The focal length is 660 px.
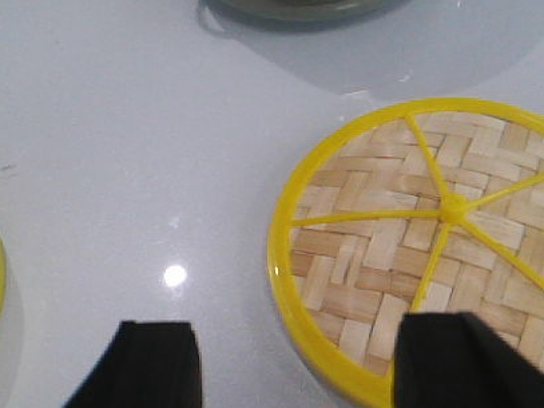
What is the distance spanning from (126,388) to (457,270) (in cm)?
29.8

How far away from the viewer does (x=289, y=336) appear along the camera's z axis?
0.395m

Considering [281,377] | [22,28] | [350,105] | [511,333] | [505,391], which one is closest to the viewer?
[505,391]

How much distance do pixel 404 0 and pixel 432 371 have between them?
19.55 inches

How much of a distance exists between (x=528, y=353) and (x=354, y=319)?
90 millimetres

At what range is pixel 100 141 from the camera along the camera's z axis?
1.650ft

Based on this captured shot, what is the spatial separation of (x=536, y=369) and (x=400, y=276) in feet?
0.921

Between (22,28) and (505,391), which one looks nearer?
(505,391)

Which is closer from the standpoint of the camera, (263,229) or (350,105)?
(263,229)

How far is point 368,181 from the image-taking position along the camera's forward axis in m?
0.409

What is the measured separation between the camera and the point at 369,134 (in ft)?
1.440

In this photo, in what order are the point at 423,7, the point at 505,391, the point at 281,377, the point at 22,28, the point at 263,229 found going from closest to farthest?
the point at 505,391
the point at 281,377
the point at 263,229
the point at 423,7
the point at 22,28

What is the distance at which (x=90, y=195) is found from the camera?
47.4 centimetres

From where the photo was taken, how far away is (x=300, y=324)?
0.374 metres

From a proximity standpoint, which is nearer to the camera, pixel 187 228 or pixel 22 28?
pixel 187 228

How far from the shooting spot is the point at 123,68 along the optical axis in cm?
54.5

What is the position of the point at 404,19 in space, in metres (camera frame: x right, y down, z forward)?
(0.108, -0.150, 0.531)

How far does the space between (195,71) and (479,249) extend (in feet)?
0.907

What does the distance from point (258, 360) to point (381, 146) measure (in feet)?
0.512

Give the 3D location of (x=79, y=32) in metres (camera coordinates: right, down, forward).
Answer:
(-0.169, -0.150, 0.579)

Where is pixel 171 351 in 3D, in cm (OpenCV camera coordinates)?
(-1.4, 2.1, 9.6)

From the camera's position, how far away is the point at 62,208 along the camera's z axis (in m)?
0.471

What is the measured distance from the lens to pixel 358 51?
0.518 metres
